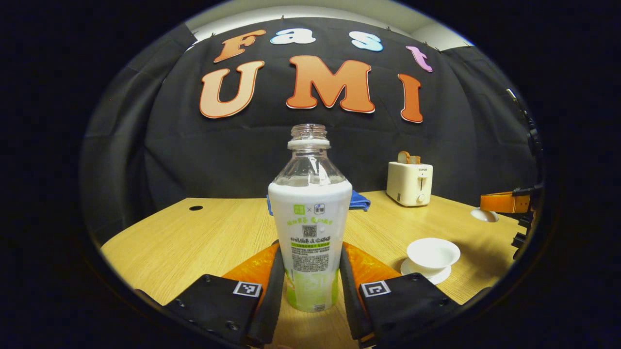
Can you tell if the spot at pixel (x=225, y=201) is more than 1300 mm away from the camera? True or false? False
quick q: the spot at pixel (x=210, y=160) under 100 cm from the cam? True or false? True
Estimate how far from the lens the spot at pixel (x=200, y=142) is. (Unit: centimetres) The distance from the camera to the spot at pixel (x=200, y=142) is 54.4 cm.
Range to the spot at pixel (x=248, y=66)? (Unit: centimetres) The spot at pixel (x=248, y=66) sits 50.1 cm from the camera.
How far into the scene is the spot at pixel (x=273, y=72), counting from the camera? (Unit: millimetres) Along the camera's viewing axis, the spot at pixel (x=273, y=72) is 529 mm out.
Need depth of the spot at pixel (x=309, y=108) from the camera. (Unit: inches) From where the picture was taken, the spot at pixel (x=309, y=108) is about 23.1 in away.
